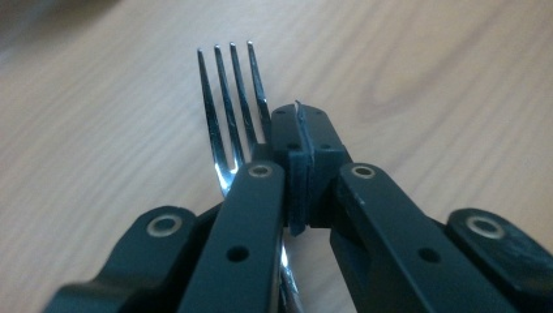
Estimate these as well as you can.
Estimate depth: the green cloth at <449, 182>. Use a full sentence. I can't see the green cloth here.
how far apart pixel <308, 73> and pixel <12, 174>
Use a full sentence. As the crow flies, pixel <308, 73> to pixel <12, 174> is 10.9 centimetres.
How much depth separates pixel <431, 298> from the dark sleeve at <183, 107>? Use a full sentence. I can't find the dark sleeve in this picture.
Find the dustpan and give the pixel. I can't find the dustpan in this picture.
